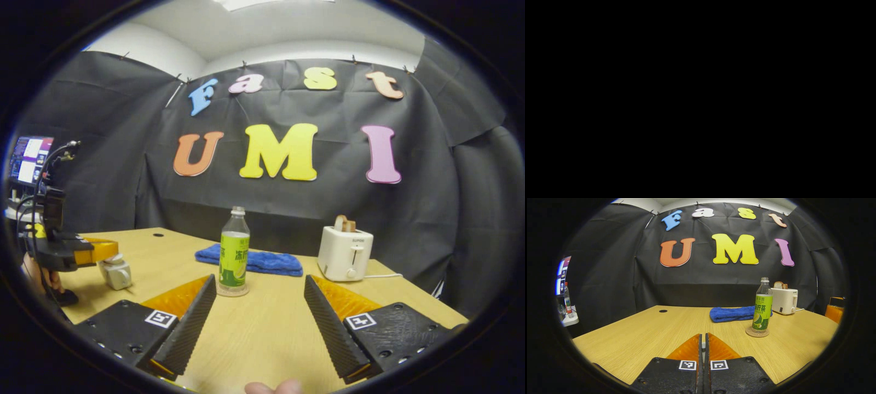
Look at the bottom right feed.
**Question:** What distance separates the folded blue towel located at (x=732, y=314) from the camera (cm)?
**Answer:** 41.0 cm

**Question:** How far apart, point to point, are pixel (x=738, y=361) and the folded blue towel located at (x=732, y=314) (cm)?
**Answer:** 36.2 cm

**Question:** Looking at this photo, what's the depth of pixel (x=738, y=287) (cm)?
**Answer:** 61.5 cm

**Question:** Let me know the depth of the light wooden table located at (x=651, y=332). Report lengths in cm.
**Answer:** 29.2 cm

